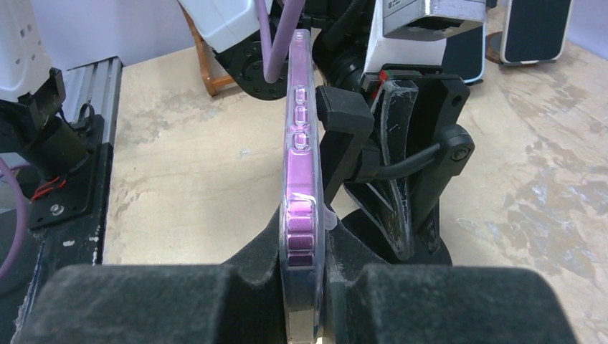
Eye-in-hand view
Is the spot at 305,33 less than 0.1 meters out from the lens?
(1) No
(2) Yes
(1)
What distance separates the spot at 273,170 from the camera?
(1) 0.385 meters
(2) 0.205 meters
(1)
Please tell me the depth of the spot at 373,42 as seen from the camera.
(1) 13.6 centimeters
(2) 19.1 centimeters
(2)
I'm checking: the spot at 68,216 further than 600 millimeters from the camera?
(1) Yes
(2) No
(2)
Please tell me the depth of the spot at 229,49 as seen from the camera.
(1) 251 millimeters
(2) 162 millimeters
(1)
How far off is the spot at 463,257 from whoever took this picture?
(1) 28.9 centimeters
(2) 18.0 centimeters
(1)
